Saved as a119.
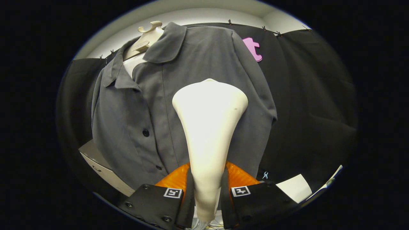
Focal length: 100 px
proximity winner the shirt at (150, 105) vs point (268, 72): The shirt at (150, 105)
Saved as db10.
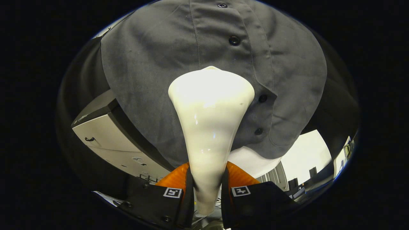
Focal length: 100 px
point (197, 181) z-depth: 9.3 cm
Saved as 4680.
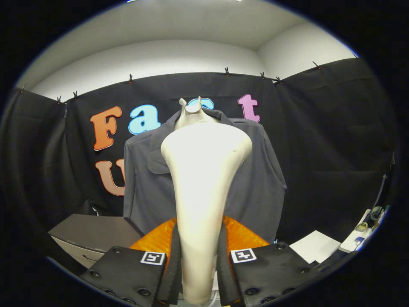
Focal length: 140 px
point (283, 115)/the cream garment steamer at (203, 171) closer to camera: The cream garment steamer at (203, 171)
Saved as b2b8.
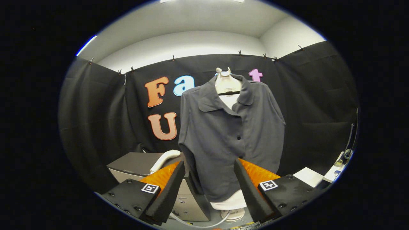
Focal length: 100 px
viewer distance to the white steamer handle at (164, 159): 50.2 cm
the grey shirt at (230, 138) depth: 38.1 cm
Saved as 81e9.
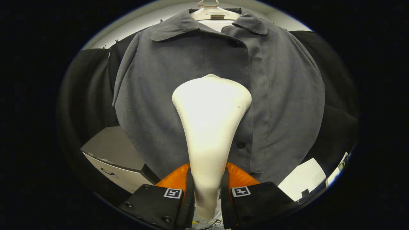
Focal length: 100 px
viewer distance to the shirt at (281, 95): 15.1 cm
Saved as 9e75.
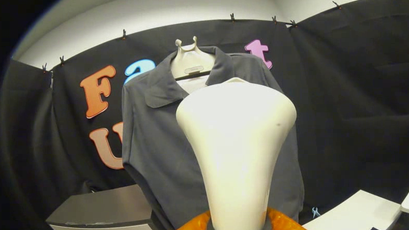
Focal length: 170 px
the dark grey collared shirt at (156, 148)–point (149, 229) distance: 27.5 cm
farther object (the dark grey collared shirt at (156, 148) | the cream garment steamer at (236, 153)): The dark grey collared shirt
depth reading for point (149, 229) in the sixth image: 34.7 cm
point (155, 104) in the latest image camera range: 40.1 cm
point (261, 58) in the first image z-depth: 66.2 cm
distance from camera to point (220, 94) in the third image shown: 98.5 cm
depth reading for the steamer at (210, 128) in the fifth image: 10.8 cm
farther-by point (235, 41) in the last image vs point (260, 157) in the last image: 100.1 cm
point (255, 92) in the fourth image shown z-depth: 40.9 cm
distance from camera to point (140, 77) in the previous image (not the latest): 14.4 cm
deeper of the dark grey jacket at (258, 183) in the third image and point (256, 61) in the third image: Point (256, 61) in the third image
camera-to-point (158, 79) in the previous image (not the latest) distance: 14.5 cm
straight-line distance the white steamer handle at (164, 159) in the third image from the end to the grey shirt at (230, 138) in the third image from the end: 39.7 cm
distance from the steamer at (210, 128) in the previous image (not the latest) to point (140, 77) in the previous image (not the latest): 16.1 cm
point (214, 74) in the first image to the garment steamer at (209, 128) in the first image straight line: 10.1 cm
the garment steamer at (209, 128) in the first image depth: 10.7 cm
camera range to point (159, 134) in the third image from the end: 107.9 cm
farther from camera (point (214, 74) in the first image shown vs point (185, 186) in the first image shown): Point (214, 74) in the first image shown
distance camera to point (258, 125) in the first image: 15.2 cm
